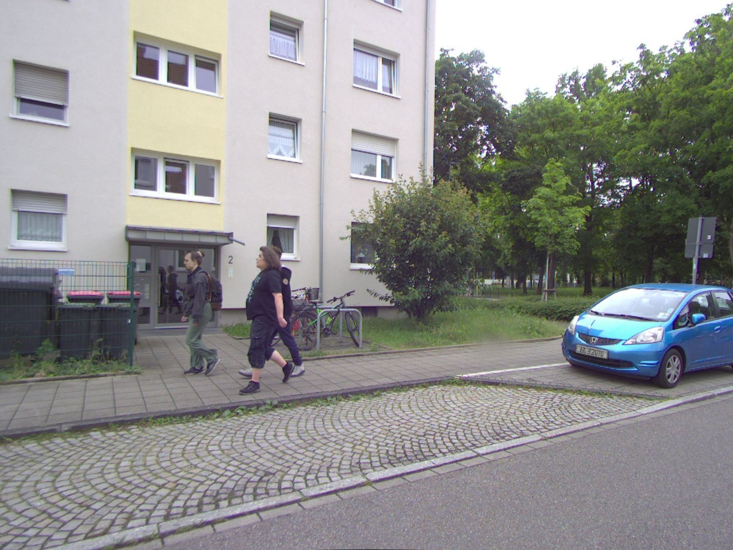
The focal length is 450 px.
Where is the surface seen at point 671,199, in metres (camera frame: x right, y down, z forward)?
(15.28, -3.63, 22.43)

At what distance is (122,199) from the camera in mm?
10959

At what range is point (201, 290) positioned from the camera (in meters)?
6.41

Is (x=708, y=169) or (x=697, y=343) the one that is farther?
(x=708, y=169)

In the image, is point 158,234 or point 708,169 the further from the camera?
point 708,169

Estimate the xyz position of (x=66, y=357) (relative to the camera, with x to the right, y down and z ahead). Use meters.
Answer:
(-4.21, 1.11, 6.37)

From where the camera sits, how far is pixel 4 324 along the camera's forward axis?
6.08 m

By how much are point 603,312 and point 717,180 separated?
1891 cm

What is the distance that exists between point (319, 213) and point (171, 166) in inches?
184

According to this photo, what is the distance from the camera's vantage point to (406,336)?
980cm

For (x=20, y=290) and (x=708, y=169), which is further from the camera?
(x=708, y=169)

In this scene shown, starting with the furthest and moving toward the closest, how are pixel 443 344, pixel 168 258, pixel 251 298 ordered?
pixel 168 258 → pixel 443 344 → pixel 251 298

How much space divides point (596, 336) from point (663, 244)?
27389 mm

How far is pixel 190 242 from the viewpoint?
39.5 ft

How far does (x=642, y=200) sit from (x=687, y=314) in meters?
26.1

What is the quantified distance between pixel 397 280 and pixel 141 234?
6066 millimetres

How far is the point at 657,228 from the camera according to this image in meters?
28.9

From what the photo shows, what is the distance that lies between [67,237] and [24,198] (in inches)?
45.8

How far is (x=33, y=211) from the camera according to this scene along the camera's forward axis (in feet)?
33.9

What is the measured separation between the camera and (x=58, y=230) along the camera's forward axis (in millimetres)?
10488

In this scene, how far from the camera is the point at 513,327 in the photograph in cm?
1106

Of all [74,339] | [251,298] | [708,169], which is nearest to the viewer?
[251,298]

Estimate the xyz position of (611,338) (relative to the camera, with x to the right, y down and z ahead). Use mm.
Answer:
(3786, 945, 6923)
